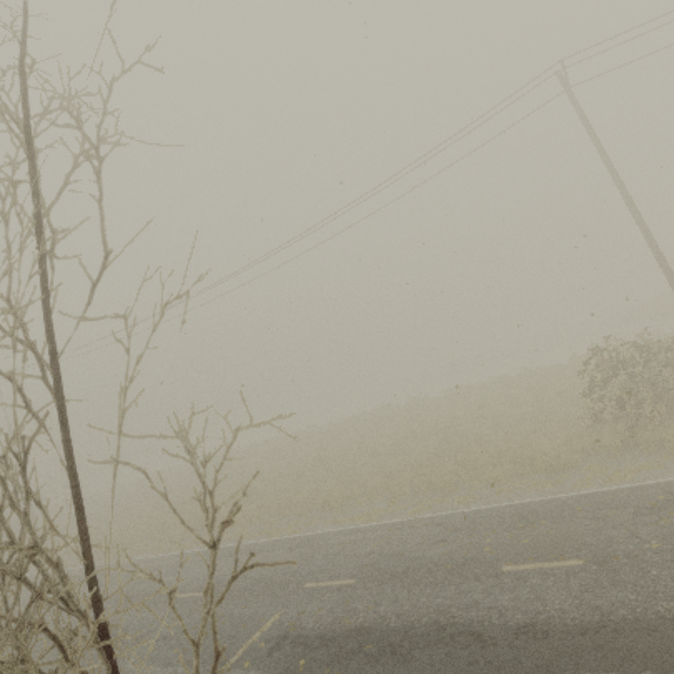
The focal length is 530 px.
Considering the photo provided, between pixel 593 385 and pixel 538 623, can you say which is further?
pixel 593 385

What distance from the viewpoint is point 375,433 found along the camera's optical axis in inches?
1228

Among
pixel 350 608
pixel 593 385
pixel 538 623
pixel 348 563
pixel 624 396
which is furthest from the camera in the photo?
pixel 593 385

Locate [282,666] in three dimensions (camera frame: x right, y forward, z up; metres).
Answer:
(-1.19, 11.20, -6.25)

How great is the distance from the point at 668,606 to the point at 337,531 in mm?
9934

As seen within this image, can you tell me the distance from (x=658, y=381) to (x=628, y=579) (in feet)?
29.8

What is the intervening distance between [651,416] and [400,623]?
1040 cm

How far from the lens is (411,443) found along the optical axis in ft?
81.6

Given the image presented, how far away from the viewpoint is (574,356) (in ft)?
103

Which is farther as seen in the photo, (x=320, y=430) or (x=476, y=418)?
(x=320, y=430)

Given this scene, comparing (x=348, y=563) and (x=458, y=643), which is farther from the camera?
(x=348, y=563)

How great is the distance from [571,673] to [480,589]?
2798mm

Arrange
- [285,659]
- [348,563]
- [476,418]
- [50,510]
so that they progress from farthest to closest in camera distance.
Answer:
1. [50,510]
2. [476,418]
3. [348,563]
4. [285,659]

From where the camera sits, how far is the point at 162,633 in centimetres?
1441

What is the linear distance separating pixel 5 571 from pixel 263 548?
48.3ft

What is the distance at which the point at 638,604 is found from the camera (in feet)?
31.4

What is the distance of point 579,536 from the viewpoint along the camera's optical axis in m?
12.2
